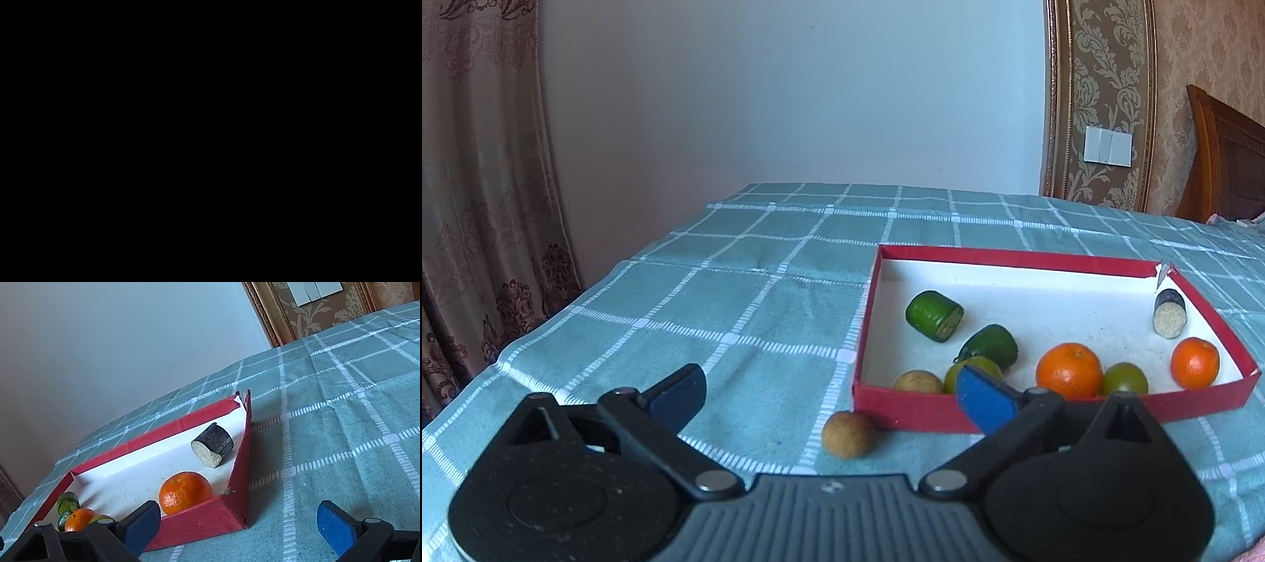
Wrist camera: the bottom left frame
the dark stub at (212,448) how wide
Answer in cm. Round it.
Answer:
4 cm
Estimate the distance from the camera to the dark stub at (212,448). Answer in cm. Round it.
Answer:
28 cm
